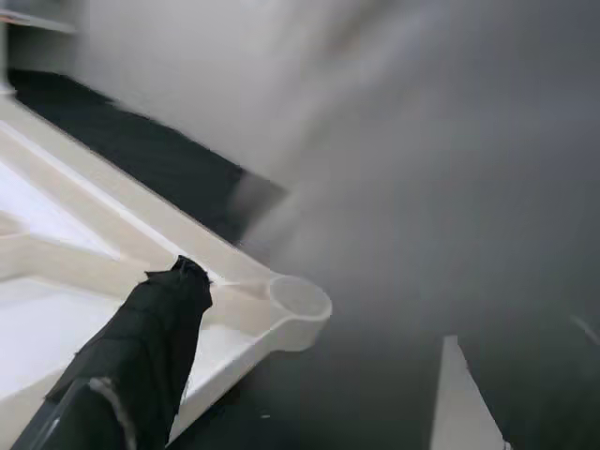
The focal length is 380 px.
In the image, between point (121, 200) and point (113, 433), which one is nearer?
point (113, 433)

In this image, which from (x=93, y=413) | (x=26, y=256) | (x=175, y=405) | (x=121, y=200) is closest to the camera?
(x=93, y=413)

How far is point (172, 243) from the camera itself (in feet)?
1.030

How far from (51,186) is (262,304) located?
0.759ft

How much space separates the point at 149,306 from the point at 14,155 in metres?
0.396

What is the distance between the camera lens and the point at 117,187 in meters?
0.365

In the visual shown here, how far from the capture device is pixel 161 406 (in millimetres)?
71

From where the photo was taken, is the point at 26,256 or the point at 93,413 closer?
the point at 93,413

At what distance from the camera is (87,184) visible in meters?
0.351

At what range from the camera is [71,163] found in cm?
37.4

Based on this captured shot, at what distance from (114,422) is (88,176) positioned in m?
0.359

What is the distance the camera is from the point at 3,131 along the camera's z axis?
39.1 centimetres

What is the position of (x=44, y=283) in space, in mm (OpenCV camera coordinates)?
(-176, 39, 258)

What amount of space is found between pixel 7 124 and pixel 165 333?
1.507 ft

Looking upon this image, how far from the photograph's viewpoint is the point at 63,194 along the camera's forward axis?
13.30 inches

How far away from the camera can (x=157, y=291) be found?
7.7 cm

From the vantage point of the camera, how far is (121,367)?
2.39 inches

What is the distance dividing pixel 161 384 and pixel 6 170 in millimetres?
385

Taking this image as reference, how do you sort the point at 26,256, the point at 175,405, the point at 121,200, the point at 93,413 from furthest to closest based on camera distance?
1. the point at 121,200
2. the point at 26,256
3. the point at 175,405
4. the point at 93,413

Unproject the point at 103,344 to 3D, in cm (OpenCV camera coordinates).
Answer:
(-3.3, 2.0, 6.4)

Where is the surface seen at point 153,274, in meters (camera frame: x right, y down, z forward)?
(-0.034, 0.011, 0.086)

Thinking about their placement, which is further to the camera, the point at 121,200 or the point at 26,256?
the point at 121,200

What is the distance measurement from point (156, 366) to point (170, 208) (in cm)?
31.5
